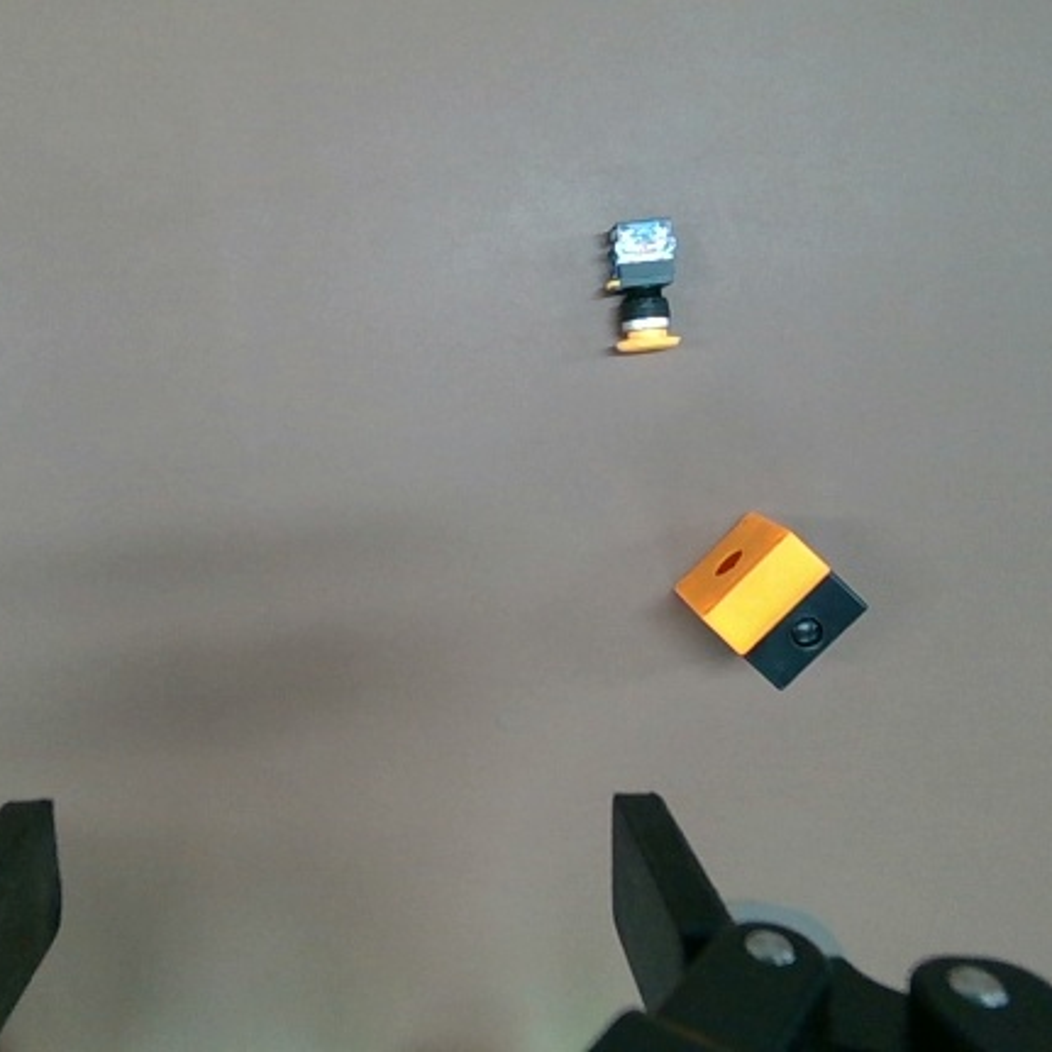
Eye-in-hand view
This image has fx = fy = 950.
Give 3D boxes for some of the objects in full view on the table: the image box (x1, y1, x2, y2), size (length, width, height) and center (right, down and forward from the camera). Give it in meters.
1. orange and black block: [676, 513, 866, 688]; [0.074, 0.072, 0.072]; [0.142, 0.039, 0.608] m
2. small toy figure: [605, 217, 681, 354]; [0.078, 0.039, 0.026]; [0.071, -0.148, 0.591] m

